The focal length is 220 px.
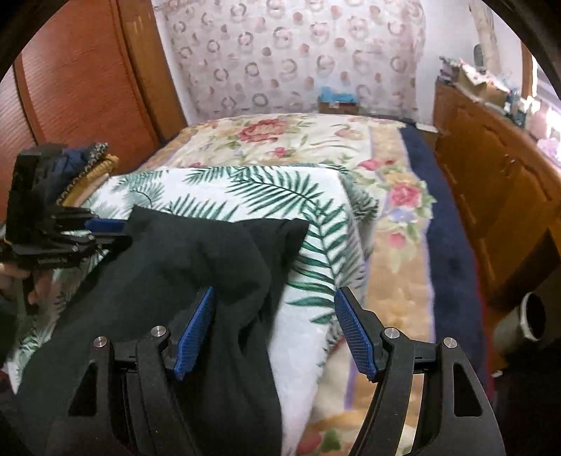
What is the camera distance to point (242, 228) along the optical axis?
14.1 cm

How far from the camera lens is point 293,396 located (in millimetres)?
95

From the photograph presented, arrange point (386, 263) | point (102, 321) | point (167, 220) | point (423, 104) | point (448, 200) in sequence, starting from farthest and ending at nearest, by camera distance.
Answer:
1. point (423, 104)
2. point (448, 200)
3. point (386, 263)
4. point (167, 220)
5. point (102, 321)

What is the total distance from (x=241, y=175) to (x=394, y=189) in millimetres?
536

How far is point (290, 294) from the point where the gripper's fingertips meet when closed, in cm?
1.5

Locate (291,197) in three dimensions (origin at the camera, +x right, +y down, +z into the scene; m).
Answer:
(0.015, -0.034, 0.210)

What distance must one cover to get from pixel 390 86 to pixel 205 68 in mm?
1689

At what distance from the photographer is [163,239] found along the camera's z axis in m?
0.15

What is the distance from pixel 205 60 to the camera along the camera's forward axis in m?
1.49

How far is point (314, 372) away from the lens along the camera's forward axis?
10.7 cm

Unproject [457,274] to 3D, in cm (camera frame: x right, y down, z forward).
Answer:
(42.1, 10.0, 36.2)

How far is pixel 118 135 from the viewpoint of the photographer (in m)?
0.89

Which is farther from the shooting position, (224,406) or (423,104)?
(423,104)

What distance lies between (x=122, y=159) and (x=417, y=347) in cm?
137.1

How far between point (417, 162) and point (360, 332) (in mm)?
861

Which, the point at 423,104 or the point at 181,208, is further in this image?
the point at 423,104

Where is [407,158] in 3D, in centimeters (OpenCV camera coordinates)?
(52.1, -29.3, 70.8)

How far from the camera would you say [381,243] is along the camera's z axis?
47.0 cm

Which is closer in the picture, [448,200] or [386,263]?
[386,263]

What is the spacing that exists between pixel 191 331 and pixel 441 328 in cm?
44.5

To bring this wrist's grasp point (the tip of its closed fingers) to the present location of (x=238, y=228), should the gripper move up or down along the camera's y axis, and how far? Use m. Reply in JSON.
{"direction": "up", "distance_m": 0.039}

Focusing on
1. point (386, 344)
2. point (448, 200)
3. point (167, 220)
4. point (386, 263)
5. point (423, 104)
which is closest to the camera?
point (386, 344)

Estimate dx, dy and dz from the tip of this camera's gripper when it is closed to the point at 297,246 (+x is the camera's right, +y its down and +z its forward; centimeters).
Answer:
(1.4, -2.6, 1.7)

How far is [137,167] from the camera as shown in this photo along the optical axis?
3.283 feet

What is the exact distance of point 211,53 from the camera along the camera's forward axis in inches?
56.14

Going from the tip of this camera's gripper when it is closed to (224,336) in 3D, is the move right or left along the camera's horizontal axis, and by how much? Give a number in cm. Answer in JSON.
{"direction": "left", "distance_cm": 2.8}

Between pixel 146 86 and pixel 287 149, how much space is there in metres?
1.05
